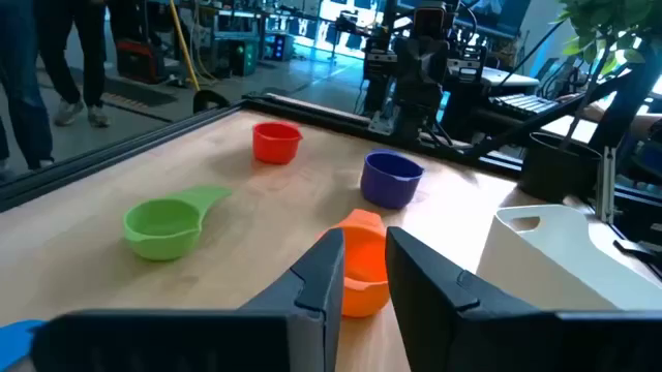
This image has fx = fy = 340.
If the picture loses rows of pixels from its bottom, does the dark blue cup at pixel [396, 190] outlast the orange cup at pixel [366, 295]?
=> yes
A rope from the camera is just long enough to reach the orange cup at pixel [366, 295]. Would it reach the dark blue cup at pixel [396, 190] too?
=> no
